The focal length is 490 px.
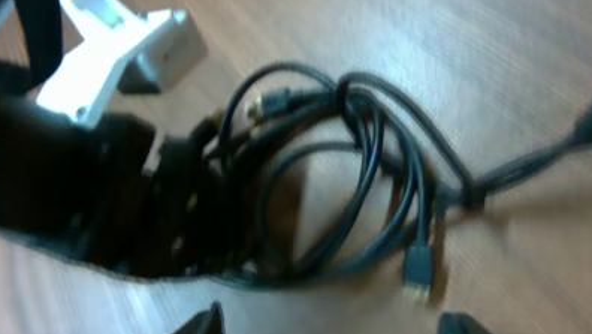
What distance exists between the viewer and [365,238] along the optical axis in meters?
0.269

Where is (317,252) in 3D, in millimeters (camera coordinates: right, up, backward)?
(13, -48, -277)

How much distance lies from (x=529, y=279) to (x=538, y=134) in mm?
74

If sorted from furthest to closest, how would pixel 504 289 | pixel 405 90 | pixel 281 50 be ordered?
pixel 281 50 → pixel 405 90 → pixel 504 289

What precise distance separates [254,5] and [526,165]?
0.746 ft

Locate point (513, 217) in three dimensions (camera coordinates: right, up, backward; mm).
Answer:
(110, -26, -236)

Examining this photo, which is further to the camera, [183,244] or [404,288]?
[404,288]

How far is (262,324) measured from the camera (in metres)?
0.284

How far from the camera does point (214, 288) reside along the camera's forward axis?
30.7 centimetres

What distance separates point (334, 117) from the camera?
30.1cm

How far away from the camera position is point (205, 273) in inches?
10.38

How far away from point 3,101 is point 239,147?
14.6cm

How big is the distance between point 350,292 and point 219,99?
168mm

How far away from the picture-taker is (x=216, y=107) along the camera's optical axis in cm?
35.0

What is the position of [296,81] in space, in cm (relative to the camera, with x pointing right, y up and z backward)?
(0.1, 5.7, -32.4)

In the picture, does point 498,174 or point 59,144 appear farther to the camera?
point 498,174

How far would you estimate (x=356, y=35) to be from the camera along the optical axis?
0.313 metres

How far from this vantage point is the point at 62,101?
234mm

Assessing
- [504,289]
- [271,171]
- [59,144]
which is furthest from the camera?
[271,171]

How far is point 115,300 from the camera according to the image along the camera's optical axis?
34.2cm

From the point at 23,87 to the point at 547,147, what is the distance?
0.800ft

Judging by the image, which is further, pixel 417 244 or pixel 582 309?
pixel 417 244

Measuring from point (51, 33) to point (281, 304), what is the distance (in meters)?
0.181
